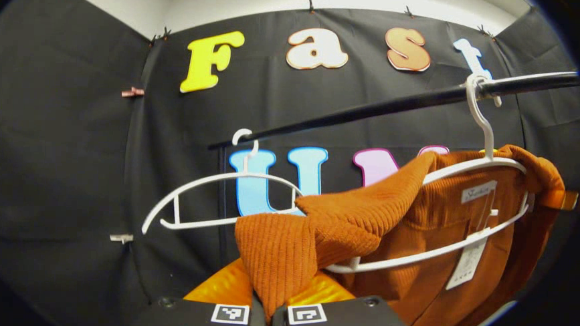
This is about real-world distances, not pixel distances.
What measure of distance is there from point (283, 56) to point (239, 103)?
0.28m

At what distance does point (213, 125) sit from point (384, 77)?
2.186 ft

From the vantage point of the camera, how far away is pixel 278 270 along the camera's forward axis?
95 millimetres

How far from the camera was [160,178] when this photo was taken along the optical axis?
76.4 centimetres

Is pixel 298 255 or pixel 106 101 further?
pixel 106 101

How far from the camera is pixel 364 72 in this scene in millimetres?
681

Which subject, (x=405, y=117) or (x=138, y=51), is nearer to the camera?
(x=405, y=117)

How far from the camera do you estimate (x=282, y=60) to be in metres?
0.73

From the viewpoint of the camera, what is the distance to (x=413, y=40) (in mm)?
647

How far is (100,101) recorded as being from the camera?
0.61 m

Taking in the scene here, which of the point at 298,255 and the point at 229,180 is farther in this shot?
the point at 229,180

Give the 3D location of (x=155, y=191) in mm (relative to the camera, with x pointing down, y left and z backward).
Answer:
(146, 557, -763)

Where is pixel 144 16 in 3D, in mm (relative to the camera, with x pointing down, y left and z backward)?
(-1401, 1204, -1063)

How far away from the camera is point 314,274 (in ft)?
0.35

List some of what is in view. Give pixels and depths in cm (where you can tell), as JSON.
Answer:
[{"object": "black metal rail", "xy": [411, 100], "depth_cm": 18.8}, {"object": "empty white plastic hanger", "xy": [217, 200]}, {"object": "rust-orange ribbed corduroy jacket", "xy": [411, 220]}]

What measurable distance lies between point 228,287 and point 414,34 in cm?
106.2

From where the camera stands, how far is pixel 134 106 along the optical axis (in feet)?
2.66

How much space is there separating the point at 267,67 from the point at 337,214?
762mm
